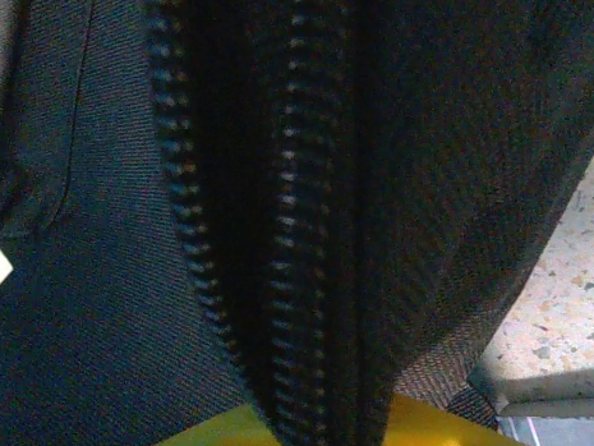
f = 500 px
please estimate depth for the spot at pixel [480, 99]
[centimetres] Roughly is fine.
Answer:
The spot at pixel [480, 99] sits about 8 centimetres away.
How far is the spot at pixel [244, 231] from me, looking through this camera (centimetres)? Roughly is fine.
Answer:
About 6 centimetres.
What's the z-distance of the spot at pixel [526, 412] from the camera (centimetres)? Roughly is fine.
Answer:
13 centimetres, roughly.
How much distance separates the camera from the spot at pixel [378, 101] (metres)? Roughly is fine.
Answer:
Around 0.06 metres.
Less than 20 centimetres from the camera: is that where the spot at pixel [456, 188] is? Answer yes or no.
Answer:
Yes.
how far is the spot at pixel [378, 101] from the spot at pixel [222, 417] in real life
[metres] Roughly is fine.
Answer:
Close to 0.05 metres.
